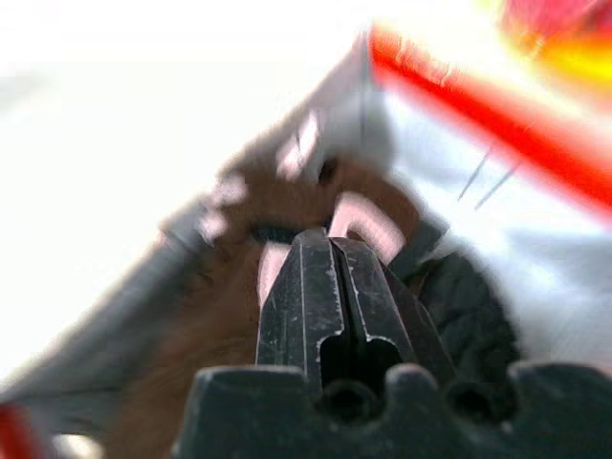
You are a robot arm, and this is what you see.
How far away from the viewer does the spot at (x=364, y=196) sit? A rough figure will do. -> Its depth is about 19 cm.
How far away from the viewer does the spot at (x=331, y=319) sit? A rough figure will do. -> Its depth is about 6 cm.
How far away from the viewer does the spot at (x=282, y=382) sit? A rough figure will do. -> Its depth is about 6 cm.
